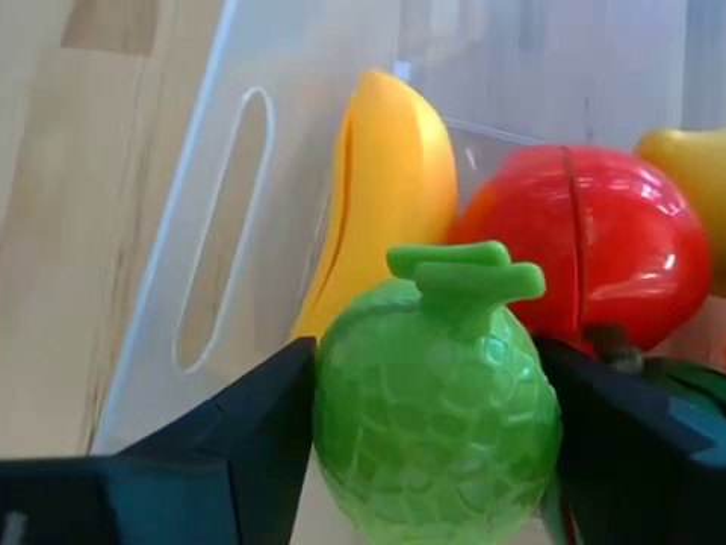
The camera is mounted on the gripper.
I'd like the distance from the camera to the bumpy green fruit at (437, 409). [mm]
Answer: The z-distance from the camera to the bumpy green fruit at (437, 409) is 75 mm.
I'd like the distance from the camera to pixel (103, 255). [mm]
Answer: The z-distance from the camera to pixel (103, 255) is 160 mm.
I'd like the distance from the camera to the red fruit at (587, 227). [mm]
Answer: The z-distance from the camera to the red fruit at (587, 227) is 102 mm.
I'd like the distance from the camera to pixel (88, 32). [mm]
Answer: The z-distance from the camera to pixel (88, 32) is 166 mm.
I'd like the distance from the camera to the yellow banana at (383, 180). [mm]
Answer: The z-distance from the camera to the yellow banana at (383, 180) is 126 mm.
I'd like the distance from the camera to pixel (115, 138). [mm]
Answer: The z-distance from the camera to pixel (115, 138) is 163 mm.
